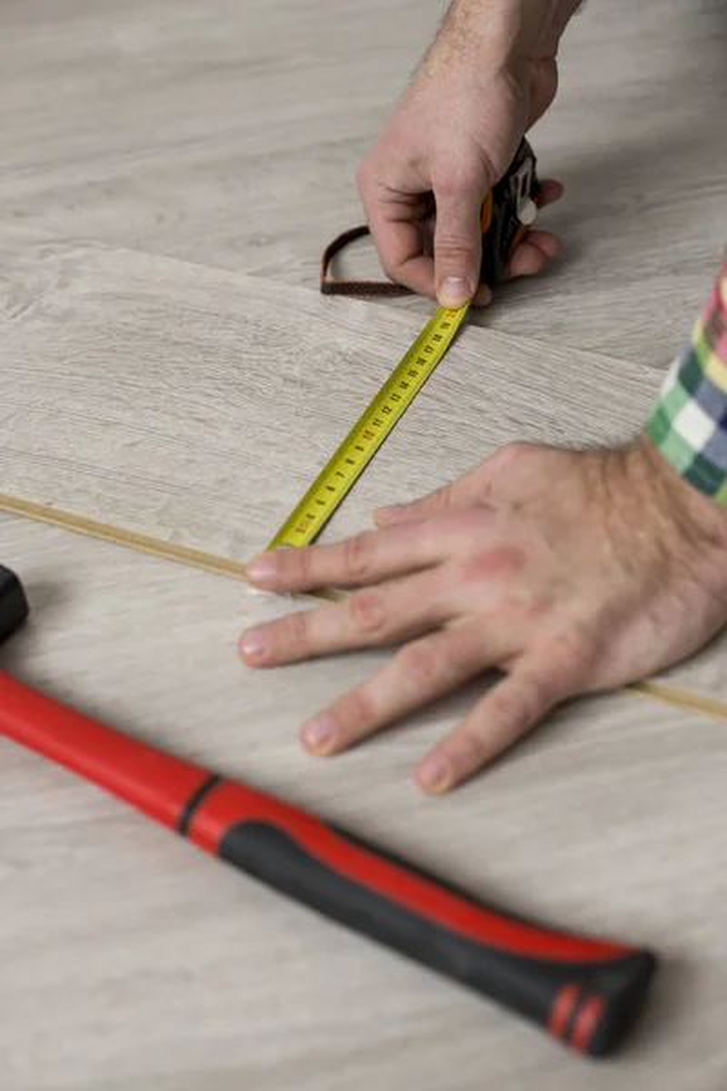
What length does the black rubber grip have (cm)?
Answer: About 13.6 cm
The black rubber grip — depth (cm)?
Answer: About 54.4 cm
